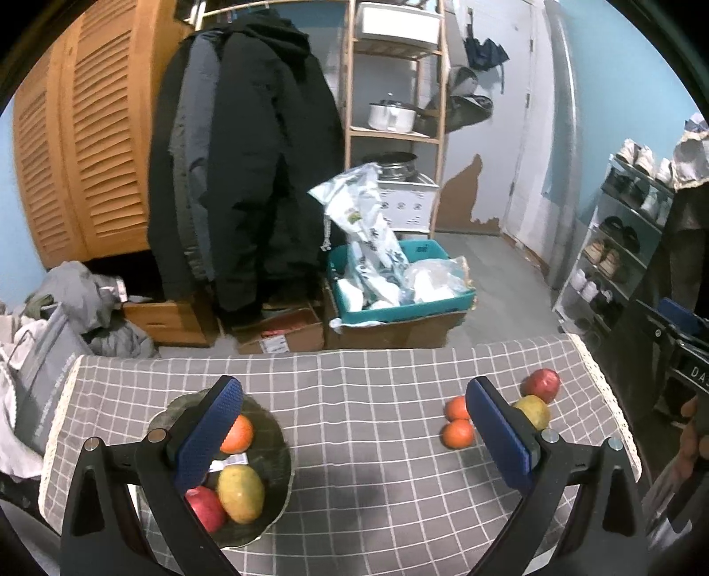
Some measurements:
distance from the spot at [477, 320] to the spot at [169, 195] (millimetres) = 1195
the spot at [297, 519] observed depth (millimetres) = 254
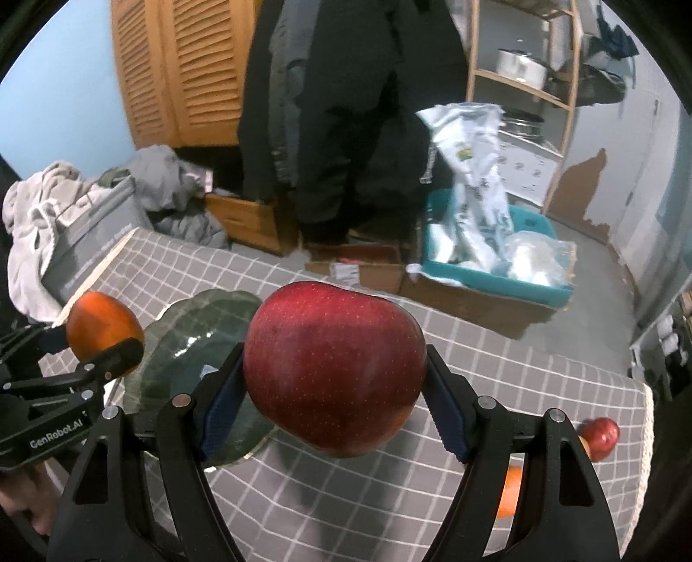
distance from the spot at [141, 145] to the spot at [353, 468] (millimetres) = 1295
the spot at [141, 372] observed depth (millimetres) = 296
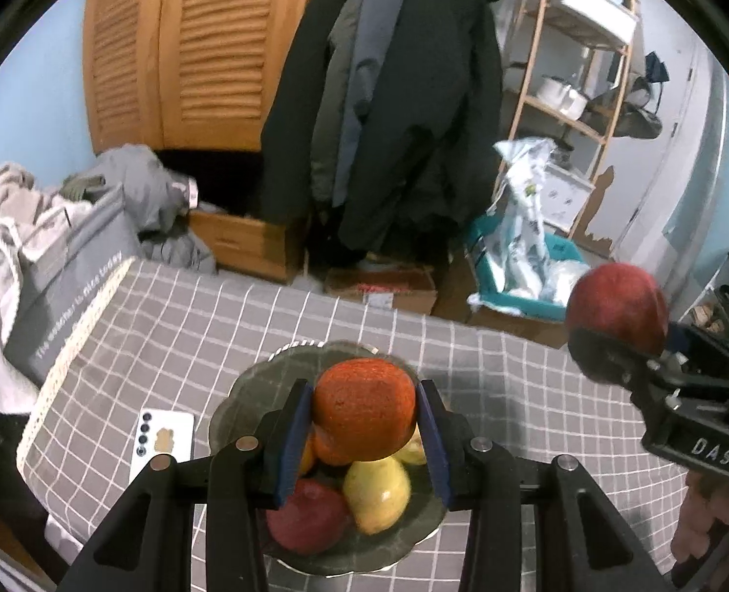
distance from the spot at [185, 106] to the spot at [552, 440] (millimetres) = 979
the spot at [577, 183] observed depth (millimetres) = 615
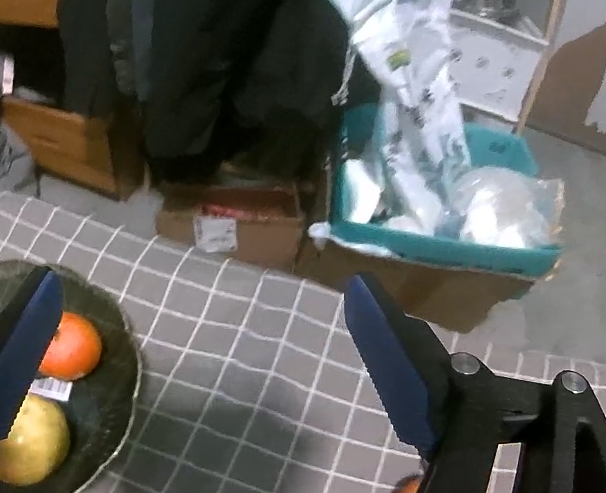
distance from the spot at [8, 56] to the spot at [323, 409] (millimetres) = 1014
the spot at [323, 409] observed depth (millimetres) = 349
